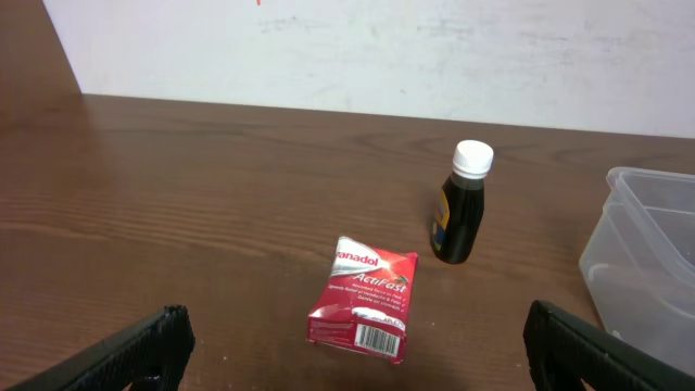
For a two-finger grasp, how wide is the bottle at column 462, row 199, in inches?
1.4 in

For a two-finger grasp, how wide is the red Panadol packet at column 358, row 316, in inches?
2.4 in

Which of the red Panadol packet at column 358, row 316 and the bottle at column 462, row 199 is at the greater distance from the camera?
the bottle

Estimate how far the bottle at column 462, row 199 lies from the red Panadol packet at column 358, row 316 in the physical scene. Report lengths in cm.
12.5 cm

